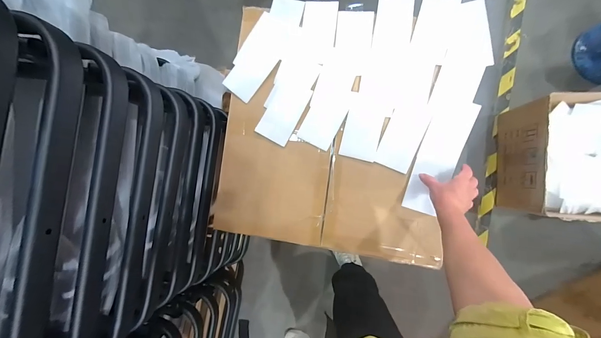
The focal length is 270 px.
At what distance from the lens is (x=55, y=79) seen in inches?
12.97

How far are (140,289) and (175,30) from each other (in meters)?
1.259

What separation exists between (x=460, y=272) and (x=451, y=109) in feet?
1.172

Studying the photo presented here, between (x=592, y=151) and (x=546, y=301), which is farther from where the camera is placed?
(x=546, y=301)

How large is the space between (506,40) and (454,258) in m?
1.146

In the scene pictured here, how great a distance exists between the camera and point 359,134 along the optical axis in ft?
2.003

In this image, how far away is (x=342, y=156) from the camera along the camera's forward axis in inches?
24.24

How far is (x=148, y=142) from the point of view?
49.5cm

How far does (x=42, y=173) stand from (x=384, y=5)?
696mm

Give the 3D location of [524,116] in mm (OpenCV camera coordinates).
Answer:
(755, -177, 909)

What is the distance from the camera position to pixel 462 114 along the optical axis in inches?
22.33

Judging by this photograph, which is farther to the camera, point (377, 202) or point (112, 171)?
point (377, 202)

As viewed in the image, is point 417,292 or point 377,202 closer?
point 377,202

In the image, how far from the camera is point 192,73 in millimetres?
918

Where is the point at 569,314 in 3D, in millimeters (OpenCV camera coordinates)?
(885, 480, 887)

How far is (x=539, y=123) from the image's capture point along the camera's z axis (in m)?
0.825

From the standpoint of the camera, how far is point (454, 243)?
397 millimetres

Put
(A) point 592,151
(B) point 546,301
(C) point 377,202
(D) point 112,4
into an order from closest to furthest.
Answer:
1. (C) point 377,202
2. (A) point 592,151
3. (B) point 546,301
4. (D) point 112,4

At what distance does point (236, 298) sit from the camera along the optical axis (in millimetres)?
1081

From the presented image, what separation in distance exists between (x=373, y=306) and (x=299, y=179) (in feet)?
1.233

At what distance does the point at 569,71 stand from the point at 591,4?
288 mm

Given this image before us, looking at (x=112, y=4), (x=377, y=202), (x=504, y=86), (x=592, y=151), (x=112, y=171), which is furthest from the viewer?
(x=112, y=4)

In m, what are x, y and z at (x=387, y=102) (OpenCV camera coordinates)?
(0.195, -0.150, 0.604)
